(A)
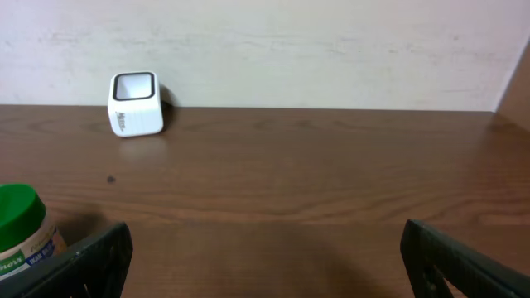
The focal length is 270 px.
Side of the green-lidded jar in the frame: left.
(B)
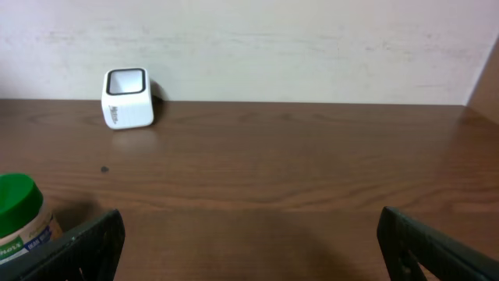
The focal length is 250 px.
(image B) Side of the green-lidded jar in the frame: left.
